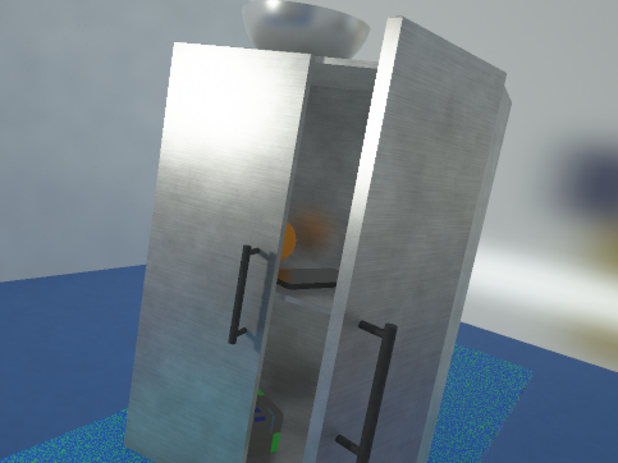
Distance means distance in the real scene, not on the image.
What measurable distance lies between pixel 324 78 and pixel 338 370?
494 millimetres

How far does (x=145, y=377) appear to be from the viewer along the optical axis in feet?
2.643

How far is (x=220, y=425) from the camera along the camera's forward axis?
0.755 m

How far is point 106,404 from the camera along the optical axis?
2.317 meters

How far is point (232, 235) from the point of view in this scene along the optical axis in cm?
72.2

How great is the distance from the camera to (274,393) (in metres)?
1.008

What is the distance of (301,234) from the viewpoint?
0.960 meters

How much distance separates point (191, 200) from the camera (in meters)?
0.745

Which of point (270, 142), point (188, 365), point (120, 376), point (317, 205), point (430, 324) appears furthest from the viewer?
point (120, 376)

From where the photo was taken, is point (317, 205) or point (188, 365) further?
point (317, 205)

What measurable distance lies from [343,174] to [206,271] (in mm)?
310

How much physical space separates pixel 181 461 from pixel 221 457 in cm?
7.7

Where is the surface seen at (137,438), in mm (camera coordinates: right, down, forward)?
(-270, 326, 822)

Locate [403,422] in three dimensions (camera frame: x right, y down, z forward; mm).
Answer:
(106, 214, 598)

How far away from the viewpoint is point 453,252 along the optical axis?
0.587 meters

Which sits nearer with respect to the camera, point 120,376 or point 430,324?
point 430,324

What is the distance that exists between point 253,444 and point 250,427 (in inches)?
5.34
